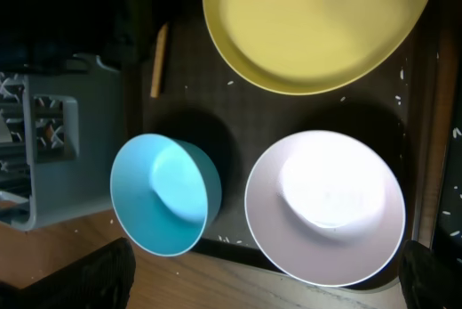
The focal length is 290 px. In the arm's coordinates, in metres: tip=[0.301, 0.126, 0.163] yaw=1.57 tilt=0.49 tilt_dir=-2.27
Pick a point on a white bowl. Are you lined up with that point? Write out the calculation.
White bowl: pixel (325, 210)
Where the gripper would land: (337, 179)
Error right in the image: about -0.009 m
Error up in the image: about -0.029 m
Image right, in the arm's axes = (cos(yaw), sin(yaw)) = (cos(1.57), sin(1.57)) = (0.001, 1.000)
Image up, in the arm's axes = (-sin(yaw), cos(yaw)) = (-1.000, 0.001)
Move = error right * image right + error up * image up = -0.009 * (0.001, 1.000) + (-0.029) * (-1.000, 0.001) = (0.029, -0.009) m
Target = tip + move = (0.301, 0.126) + (0.029, -0.009) = (0.330, 0.117) m
Distance to move = sqrt(0.029^2 + (-0.009)^2) = 0.030 m
Lined up (within 0.02 m)? 0.030 >= 0.02, so no
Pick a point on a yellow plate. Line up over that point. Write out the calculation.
Yellow plate: pixel (302, 45)
Where the gripper would land: (337, 179)
Error right in the image: about -0.033 m
Error up in the image: about 0.113 m
Image right, in the arm's axes = (cos(yaw), sin(yaw)) = (cos(1.57), sin(1.57)) = (0.001, 1.000)
Image up, in the arm's axes = (-sin(yaw), cos(yaw)) = (-1.000, 0.001)
Move = error right * image right + error up * image up = -0.033 * (0.001, 1.000) + 0.113 * (-1.000, 0.001) = (-0.113, -0.033) m
Target = tip + move = (0.301, 0.126) + (-0.113, -0.033) = (0.188, 0.093) m
Distance to move = sqrt((-0.113)^2 + (-0.033)^2) = 0.118 m
Lined up before moving (within 0.02 m)? 0.118 >= 0.02, so no
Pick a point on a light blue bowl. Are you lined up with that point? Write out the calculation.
Light blue bowl: pixel (165, 190)
Where the gripper would land: (337, 179)
Error right in the image: about -0.190 m
Error up in the image: about -0.028 m
Image right, in the arm's axes = (cos(yaw), sin(yaw)) = (cos(1.57), sin(1.57)) = (0.001, 1.000)
Image up, in the arm's axes = (-sin(yaw), cos(yaw)) = (-1.000, 0.001)
Move = error right * image right + error up * image up = -0.190 * (0.001, 1.000) + (-0.028) * (-1.000, 0.001) = (0.028, -0.190) m
Target = tip + move = (0.301, 0.126) + (0.028, -0.190) = (0.329, -0.064) m
Distance to move = sqrt(0.028^2 + (-0.190)^2) = 0.192 m
Lined up (within 0.02 m)? 0.192 >= 0.02, so no
